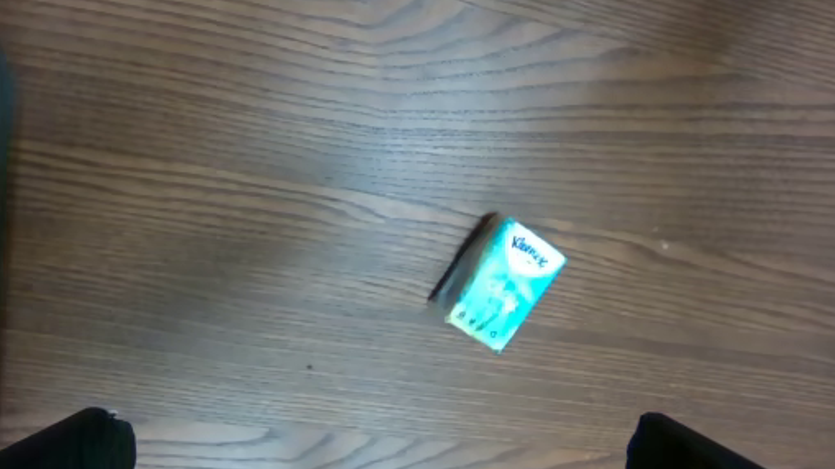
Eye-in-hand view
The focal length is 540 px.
1. Is the small teal packet more than 4.2 inches wide, edge to edge? Write 1 for yes and 0 for no.
0
2. How far does the camera sit from the small teal packet? No need to be exact.
13 inches
